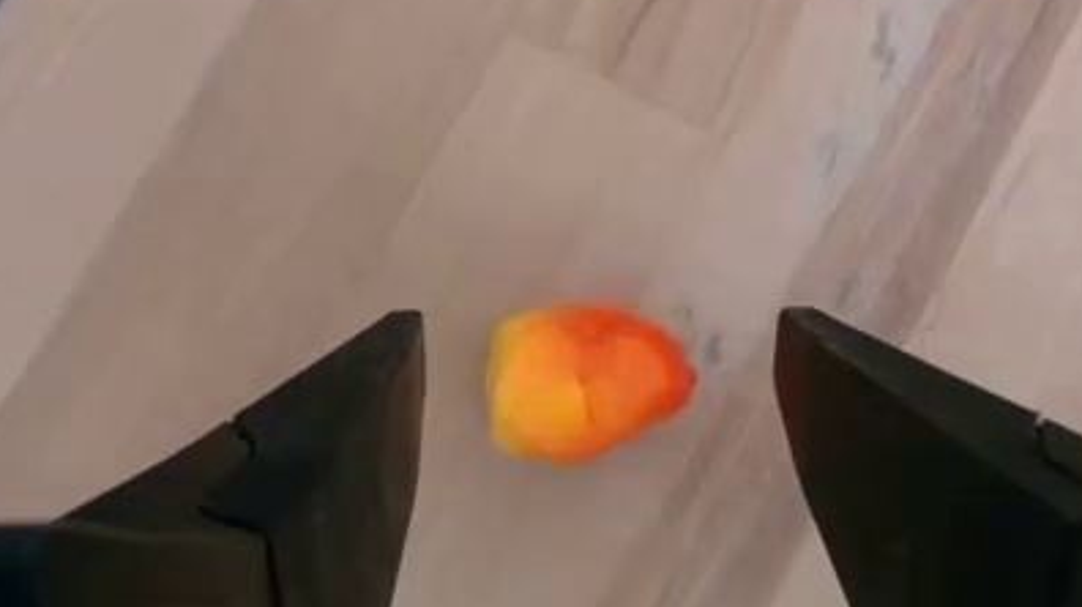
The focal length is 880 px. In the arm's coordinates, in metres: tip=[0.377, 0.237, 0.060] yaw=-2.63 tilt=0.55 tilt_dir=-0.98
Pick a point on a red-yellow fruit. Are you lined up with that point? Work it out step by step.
Red-yellow fruit: pixel (588, 381)
Spot straight below the gripper: (589, 346)
Gap right in the image ≈ 0.000 m
Gap up in the image ≈ -0.006 m
Image right, in the arm's axes = (cos(yaw), sin(yaw)) = (cos(-2.63), sin(-2.63)) = (-0.872, -0.490)
Image up, in the arm's axes = (-sin(yaw), cos(yaw)) = (0.490, -0.872)
Move = gap right × image right + gap up × image up = 0.000 × (-0.872, -0.490) + (-0.006) × (0.490, -0.872) = (-0.003, 0.005) m
New position = tip + move = (0.377, 0.237) + (-0.003, 0.005) = (0.374, 0.242) m
Length of the move = √((-0.003)² + 0.005²) = 0.006 m
Lined up (within 0.02 m)? 0.006 < 0.02, so yes
